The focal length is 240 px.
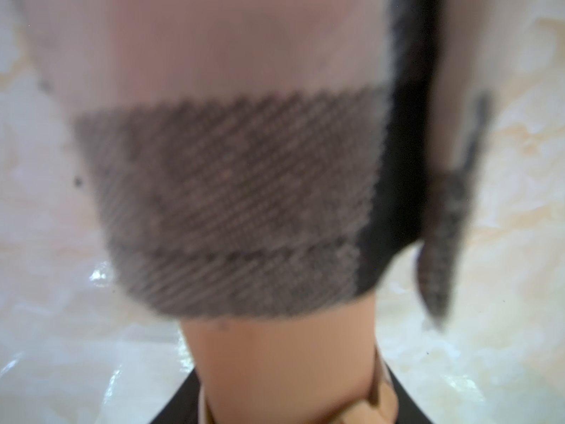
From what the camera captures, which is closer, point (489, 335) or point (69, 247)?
point (69, 247)

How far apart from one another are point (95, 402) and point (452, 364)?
0.166 metres

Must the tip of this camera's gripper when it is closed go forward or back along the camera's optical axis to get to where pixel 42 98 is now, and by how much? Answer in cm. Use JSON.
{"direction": "back", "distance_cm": 3.5}

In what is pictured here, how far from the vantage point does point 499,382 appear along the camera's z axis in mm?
130

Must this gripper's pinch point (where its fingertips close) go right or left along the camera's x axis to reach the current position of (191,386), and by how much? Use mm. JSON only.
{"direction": "left", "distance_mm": 24}

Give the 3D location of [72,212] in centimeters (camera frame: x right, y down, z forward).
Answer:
(-6.4, 0.0, 7.2)

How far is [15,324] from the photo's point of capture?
0.085 m

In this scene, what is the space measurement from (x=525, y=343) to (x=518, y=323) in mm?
17

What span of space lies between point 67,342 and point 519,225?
6.98 inches

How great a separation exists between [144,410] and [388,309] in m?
0.116

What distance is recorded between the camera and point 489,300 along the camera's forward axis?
0.105 metres

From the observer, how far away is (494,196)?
8.5cm

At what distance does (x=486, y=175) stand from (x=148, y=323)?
132mm

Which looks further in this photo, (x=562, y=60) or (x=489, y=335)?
(x=489, y=335)

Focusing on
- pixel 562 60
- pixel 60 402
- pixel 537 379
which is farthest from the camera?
pixel 537 379

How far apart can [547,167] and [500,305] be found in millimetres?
60

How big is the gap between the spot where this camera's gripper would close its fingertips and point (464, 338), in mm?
87

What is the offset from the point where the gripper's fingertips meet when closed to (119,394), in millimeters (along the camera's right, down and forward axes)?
(-71, 23, 7)

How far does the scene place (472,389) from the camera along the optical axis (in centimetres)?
12.9

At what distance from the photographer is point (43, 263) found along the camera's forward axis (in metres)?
0.077

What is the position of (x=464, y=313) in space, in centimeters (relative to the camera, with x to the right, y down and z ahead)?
(8.2, 4.2, 10.6)

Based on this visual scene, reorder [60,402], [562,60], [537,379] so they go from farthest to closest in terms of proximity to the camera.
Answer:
[537,379]
[60,402]
[562,60]

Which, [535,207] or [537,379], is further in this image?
[537,379]

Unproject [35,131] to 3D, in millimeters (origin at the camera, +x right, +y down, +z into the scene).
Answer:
(-66, -20, 63)

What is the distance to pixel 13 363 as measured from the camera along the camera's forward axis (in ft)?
0.298

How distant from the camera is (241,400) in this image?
0.188 ft

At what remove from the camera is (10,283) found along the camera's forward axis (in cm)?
7.9
